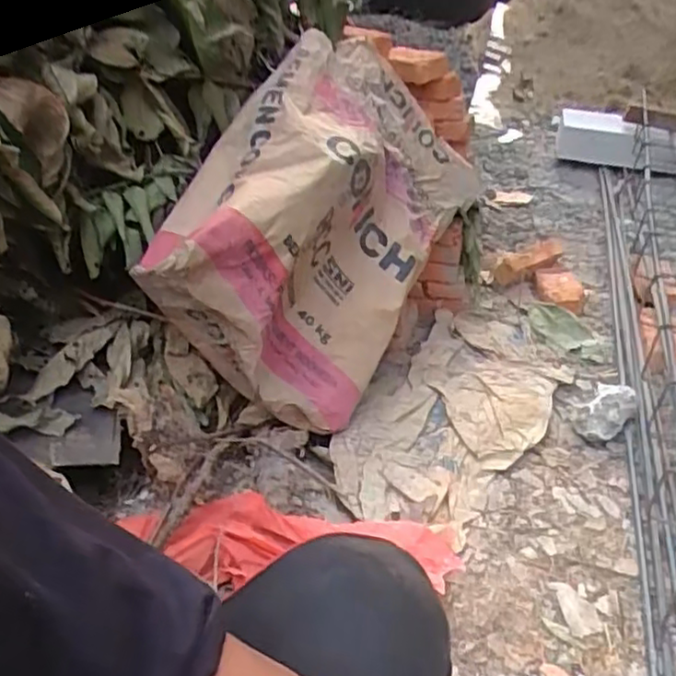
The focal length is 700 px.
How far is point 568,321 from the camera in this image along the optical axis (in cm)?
145.5

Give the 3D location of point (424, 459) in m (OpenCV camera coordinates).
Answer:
(0.130, 0.183, 1.048)

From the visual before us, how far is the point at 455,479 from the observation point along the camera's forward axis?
101.5 centimetres

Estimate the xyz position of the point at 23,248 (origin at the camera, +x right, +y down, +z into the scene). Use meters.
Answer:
(-0.460, -0.131, 1.017)

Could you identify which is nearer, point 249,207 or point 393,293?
point 249,207

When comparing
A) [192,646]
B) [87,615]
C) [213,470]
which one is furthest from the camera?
[213,470]

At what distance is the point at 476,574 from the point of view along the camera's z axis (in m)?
0.88

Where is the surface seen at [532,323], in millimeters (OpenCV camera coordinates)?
(407, -30, 1455)

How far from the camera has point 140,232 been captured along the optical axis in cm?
102.1

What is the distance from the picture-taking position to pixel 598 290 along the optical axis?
1.62 meters

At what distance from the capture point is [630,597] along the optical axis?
0.85 meters

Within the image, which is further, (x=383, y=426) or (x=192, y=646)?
(x=383, y=426)

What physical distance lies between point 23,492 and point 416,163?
111.2cm

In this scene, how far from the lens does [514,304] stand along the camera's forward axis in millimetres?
1494

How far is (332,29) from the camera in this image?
4.809 ft

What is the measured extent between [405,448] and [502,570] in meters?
0.25

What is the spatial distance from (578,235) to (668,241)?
31.1 cm

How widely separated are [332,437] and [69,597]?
0.78 meters

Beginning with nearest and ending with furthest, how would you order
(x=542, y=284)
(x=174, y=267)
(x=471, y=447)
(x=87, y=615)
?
(x=87, y=615) → (x=174, y=267) → (x=471, y=447) → (x=542, y=284)

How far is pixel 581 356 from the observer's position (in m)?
1.35

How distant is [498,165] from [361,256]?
4.593ft

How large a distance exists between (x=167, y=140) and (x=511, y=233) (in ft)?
3.49

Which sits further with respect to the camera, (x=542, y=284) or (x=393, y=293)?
(x=542, y=284)
